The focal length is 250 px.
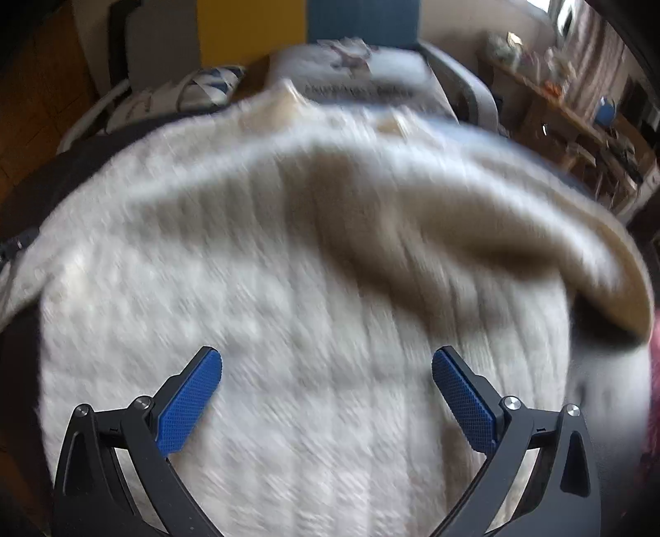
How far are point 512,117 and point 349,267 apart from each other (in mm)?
1301

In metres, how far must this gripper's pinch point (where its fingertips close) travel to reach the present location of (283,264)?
0.05

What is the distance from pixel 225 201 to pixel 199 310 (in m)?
0.06

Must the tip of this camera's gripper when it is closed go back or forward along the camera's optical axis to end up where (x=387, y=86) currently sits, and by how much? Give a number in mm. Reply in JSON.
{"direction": "forward", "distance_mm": 357}

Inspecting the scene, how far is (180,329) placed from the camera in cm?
11.3

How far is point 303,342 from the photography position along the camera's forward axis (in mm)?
113

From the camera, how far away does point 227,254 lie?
5.18 inches

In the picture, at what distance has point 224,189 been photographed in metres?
0.14

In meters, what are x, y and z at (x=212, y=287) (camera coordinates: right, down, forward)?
(-0.060, 0.006, 0.124)

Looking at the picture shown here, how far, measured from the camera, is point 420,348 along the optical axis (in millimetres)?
113

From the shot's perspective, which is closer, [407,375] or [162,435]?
[162,435]

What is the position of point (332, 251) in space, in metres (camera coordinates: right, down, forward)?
(0.003, -0.012, 0.132)

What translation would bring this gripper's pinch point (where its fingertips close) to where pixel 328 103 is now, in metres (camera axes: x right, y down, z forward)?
(0.002, -0.454, 0.385)

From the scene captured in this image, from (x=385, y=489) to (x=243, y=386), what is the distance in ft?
0.27

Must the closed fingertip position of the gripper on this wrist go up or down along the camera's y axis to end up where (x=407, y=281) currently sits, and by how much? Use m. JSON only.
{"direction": "up", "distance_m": 0.033}

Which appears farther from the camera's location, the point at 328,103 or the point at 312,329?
the point at 328,103

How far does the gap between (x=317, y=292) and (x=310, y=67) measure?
651 mm

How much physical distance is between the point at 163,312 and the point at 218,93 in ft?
2.19

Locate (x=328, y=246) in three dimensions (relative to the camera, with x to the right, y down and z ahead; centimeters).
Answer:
(0.1, -1.5, 13.2)

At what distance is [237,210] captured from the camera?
135 millimetres

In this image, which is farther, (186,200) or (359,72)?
(359,72)

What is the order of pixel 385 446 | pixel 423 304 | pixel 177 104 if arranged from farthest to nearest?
pixel 177 104 > pixel 423 304 > pixel 385 446

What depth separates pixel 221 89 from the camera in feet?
1.70

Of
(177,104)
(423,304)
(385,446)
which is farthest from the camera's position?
(177,104)

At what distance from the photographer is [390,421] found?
9.6 centimetres

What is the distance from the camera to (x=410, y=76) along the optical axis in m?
0.47
